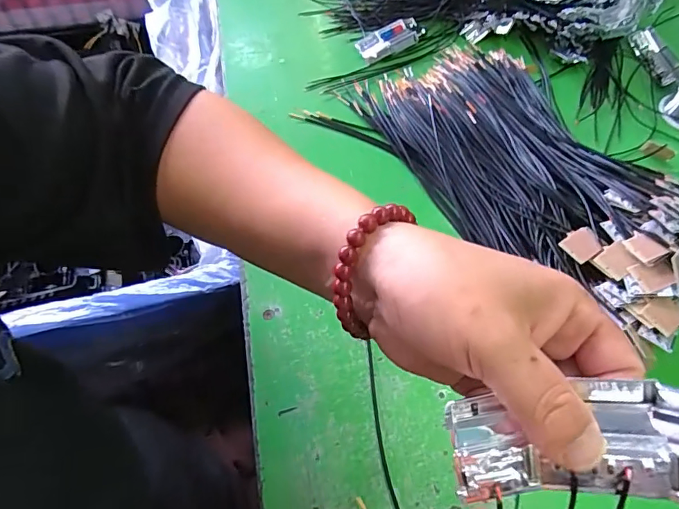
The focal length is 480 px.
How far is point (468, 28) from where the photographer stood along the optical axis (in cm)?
58.8

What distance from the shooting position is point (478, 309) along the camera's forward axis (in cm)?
16.6

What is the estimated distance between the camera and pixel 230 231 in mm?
257

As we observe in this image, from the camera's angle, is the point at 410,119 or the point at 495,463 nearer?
the point at 495,463

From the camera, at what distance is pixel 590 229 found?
1.340ft

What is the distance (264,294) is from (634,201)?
1.082 ft

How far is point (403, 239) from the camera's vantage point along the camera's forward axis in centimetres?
19.4

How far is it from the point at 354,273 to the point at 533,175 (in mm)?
321

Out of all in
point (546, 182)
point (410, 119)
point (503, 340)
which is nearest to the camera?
point (503, 340)

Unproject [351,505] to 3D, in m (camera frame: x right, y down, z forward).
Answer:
(0.010, 0.170, 0.341)

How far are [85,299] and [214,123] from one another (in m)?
0.261

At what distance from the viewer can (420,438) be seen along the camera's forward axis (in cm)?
36.1

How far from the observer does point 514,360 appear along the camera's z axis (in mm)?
161

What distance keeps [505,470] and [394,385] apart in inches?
8.44

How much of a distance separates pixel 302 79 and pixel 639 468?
19.62 inches

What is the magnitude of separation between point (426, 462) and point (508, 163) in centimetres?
28.6

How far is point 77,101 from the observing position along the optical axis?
0.818 feet

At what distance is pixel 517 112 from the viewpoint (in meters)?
0.507

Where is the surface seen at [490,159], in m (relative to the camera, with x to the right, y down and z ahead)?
(0.155, -0.098, 0.472)

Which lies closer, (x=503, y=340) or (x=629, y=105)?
(x=503, y=340)

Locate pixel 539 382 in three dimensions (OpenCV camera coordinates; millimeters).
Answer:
(67, 42, 159)

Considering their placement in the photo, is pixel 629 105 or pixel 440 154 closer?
pixel 440 154

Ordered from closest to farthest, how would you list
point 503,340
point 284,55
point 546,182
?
1. point 503,340
2. point 546,182
3. point 284,55
